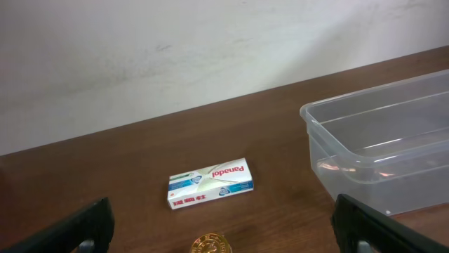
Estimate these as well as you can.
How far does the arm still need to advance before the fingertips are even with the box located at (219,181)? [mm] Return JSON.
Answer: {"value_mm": 188}
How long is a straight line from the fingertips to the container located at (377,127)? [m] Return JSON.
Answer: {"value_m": 0.328}
